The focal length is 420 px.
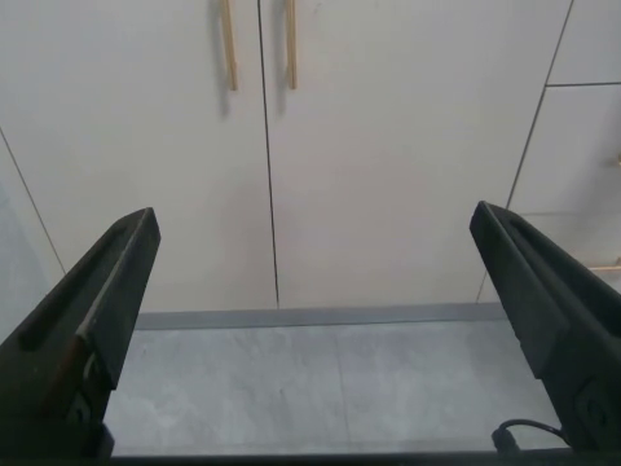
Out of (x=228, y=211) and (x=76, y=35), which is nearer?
(x=76, y=35)

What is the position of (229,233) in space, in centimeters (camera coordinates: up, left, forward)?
(-0.1, 14.9, 76.5)

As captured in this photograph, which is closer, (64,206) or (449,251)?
(64,206)

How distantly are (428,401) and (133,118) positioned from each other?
756mm

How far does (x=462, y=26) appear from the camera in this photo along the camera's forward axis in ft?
1.929

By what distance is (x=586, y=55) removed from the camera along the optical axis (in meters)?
0.629

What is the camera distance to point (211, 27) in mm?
558

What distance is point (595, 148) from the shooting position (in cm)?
72.6

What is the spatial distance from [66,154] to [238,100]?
0.941ft

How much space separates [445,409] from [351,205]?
456mm

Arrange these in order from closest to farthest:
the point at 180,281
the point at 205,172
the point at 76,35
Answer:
the point at 76,35 → the point at 205,172 → the point at 180,281

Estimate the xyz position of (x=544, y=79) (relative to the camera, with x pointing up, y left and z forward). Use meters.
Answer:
(0.227, -0.345, 0.644)

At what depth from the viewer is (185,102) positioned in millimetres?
615

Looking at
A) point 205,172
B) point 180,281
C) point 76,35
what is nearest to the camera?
point 76,35

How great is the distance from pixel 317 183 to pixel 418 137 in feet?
0.580

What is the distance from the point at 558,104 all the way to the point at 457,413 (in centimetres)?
58.7

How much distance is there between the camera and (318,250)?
81.0 centimetres

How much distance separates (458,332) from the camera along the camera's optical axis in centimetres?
98.1

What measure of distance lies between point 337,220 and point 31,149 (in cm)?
51.2

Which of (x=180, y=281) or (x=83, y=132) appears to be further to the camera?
(x=180, y=281)

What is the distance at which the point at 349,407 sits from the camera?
0.845 meters

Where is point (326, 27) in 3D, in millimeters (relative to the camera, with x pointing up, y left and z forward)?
(277, -21, 573)

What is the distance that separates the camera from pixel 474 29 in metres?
0.592
